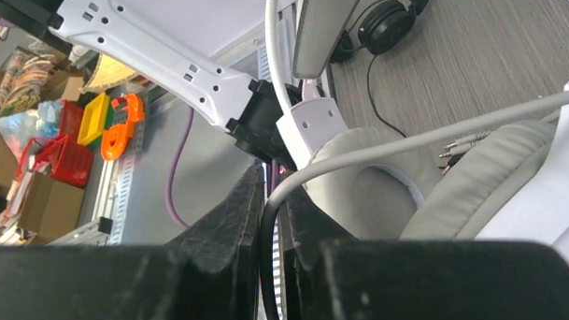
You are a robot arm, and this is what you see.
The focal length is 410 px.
[request] If both were identical tools, which would look larger to this wrist camera, the ear cup near (498, 167) or the small black headphones near (388, 23)?
[reply] the ear cup
[request] If you had to point to where the ear cup near (498, 167) is, would you point left or right of centre?
[reply] right
[request] Would an arrow drawn from the gripper pointing toward the ear cup near (498, 167) aim to the left or right?
[reply] right
